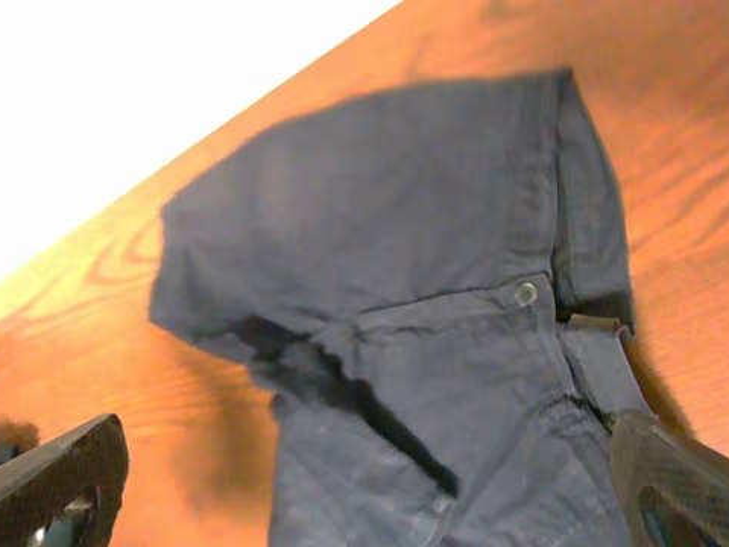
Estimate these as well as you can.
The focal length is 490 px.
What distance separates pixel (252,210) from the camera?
22.3 inches
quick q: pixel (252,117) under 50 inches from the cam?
yes
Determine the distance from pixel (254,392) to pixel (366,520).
6.9 inches
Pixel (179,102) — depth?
22.7 inches
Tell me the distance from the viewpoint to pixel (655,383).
13.5 inches
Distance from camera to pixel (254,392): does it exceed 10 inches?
yes
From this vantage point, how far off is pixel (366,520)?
16.7 inches
